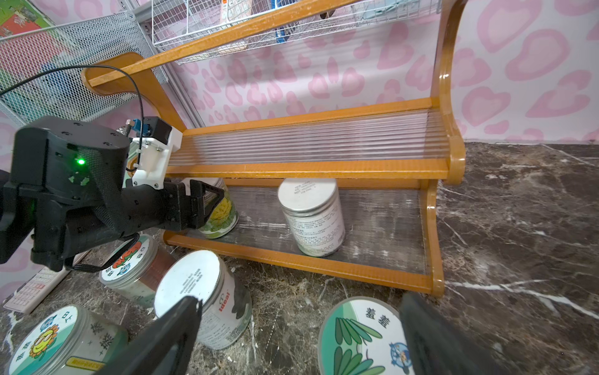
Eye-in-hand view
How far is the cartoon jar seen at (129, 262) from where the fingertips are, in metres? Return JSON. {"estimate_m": 0.356}
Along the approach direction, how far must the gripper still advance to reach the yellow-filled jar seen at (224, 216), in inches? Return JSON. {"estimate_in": 10.7}
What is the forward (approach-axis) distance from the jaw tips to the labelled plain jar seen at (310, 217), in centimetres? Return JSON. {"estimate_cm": 16.8}
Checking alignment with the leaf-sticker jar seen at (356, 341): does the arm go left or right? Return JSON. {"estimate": "right"}
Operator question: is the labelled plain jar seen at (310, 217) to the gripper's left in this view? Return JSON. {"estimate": false}
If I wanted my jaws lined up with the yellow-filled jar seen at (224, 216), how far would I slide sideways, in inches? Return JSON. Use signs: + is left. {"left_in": 5.6}
